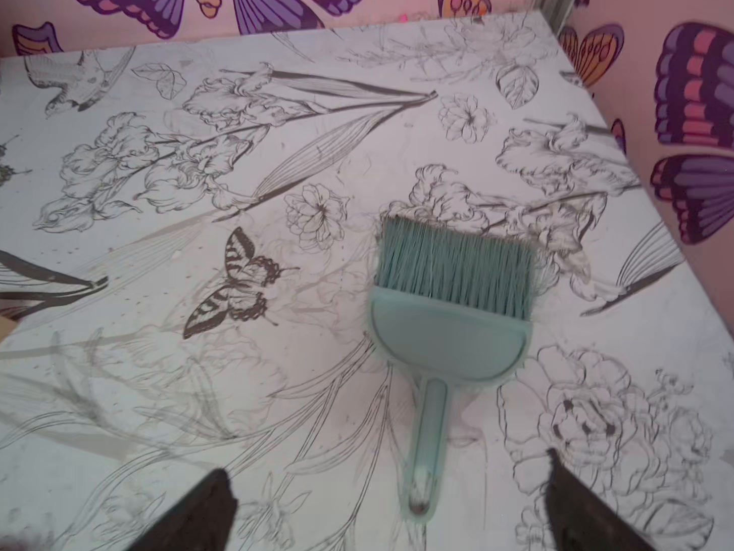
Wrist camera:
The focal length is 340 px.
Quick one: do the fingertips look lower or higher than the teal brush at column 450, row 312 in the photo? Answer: lower
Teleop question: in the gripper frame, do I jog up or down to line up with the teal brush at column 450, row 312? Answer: down
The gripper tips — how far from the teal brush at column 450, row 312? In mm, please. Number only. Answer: 166
